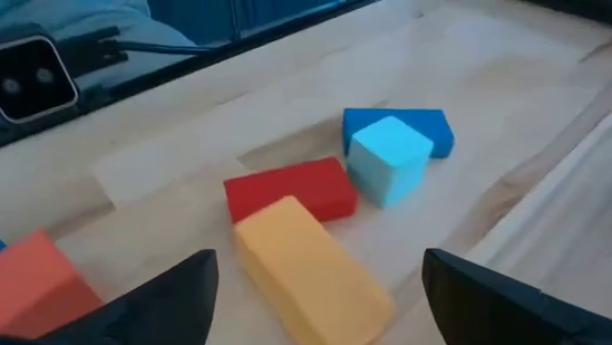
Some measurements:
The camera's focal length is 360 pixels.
False or true: from the camera, it is false that the orange bar at column 310, row 279 is right of the orange-red cube at column 32, row 296?
False.

If the picture were rotated 270 degrees clockwise, would the teal cube at column 389, row 157 appear above or below the orange-red cube at column 32, row 296?
Above.

